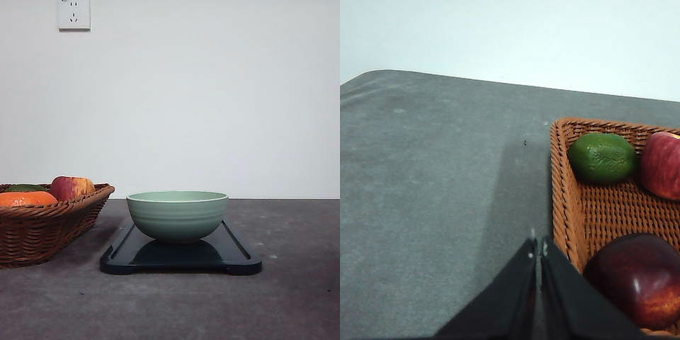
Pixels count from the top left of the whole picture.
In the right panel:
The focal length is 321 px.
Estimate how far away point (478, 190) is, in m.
0.361
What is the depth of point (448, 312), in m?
0.229
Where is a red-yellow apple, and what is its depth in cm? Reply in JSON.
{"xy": [675, 164], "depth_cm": 32.9}
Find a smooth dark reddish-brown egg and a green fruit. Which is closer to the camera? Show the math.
Smooth dark reddish-brown egg: at (639, 280), depth ≈ 19.4 cm
Green fruit: at (603, 157), depth ≈ 34.9 cm
Comparison: 19.4 < 34.9
Closer: smooth dark reddish-brown egg
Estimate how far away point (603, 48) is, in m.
0.679
